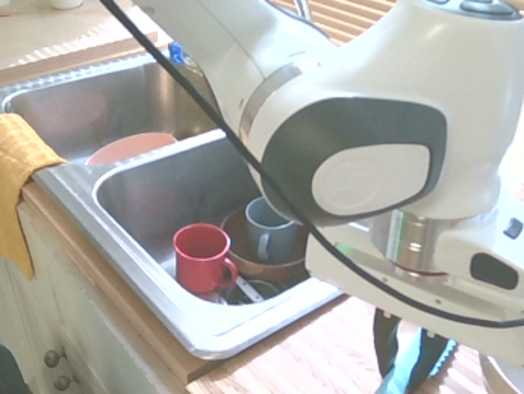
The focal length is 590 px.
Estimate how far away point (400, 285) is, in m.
0.466
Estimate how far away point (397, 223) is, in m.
0.403
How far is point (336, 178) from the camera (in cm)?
32.9
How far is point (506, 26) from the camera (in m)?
0.321
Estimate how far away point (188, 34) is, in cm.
38.9
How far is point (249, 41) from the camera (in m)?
0.399
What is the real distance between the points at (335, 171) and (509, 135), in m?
0.119
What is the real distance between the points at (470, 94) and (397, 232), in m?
0.109
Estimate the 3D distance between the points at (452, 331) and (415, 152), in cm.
18.7
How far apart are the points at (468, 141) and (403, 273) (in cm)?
14.1
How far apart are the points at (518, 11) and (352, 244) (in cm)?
21.1
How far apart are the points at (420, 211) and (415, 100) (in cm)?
8.7
